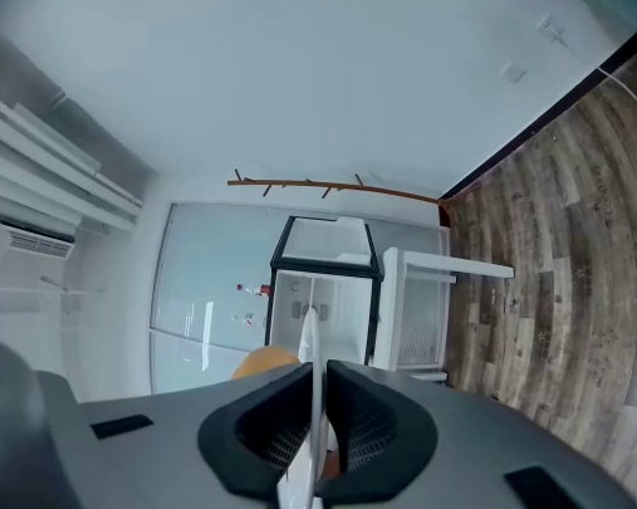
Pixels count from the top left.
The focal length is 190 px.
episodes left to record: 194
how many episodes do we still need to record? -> 194 episodes
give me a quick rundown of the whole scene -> It's a sideways wide-angle view of a room with pale walls and a wood-look floor. A black-edged container sits on a white stand, with a tall brown pole with pegs nearby. Dark gripper jaws fill the bottom of the frame.
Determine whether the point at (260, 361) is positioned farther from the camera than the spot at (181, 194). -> no
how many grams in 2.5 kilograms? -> 2.5 kilograms is 2500 grams.
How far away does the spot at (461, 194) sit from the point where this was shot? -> around 1165 millimeters
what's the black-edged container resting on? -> It's resting on a white stand.
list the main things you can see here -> A black-edged container, a white stand, a brown pegged pole, a rounded tan object, an air conditioner, wall outlets and dark gripper jaws.
